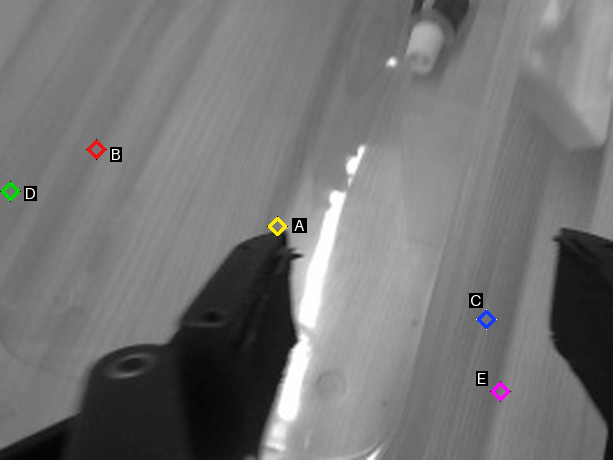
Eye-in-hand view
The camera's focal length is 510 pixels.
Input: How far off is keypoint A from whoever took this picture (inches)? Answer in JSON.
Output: {"value_in": 8.7}
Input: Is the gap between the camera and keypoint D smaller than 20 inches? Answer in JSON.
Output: {"value": true}
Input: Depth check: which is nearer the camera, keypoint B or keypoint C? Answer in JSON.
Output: {"value": "keypoint C"}
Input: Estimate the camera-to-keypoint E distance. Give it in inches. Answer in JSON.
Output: {"value_in": 7.1}
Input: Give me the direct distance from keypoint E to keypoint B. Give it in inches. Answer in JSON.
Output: {"value_in": 8.2}
